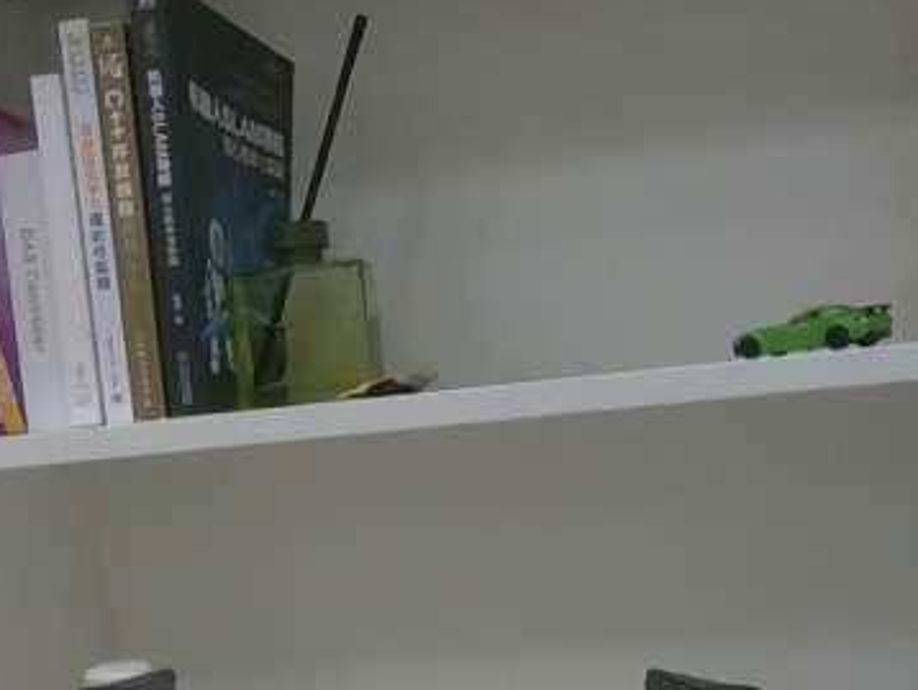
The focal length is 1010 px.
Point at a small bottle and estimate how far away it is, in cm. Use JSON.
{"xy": [301, 314], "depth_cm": 63.8}
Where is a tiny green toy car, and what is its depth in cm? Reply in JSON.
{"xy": [832, 327], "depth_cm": 52.4}
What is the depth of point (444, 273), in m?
0.747
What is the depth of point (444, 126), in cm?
74.0
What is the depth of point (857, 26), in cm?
69.0
